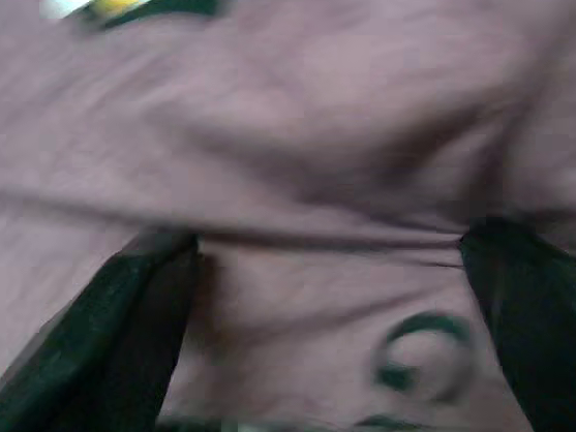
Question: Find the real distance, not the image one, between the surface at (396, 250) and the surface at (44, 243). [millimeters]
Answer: It's about 94 mm.

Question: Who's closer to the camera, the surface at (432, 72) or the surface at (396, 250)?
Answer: The surface at (432, 72) is closer to the camera.

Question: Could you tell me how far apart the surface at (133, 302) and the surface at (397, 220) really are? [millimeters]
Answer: Estimated: 57 mm.

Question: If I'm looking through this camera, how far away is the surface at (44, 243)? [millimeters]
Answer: The surface at (44, 243) sits about 118 mm away.

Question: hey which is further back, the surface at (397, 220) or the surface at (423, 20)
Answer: It would be the surface at (397, 220).

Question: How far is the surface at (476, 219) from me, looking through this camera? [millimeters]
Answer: Looks like 90 mm.

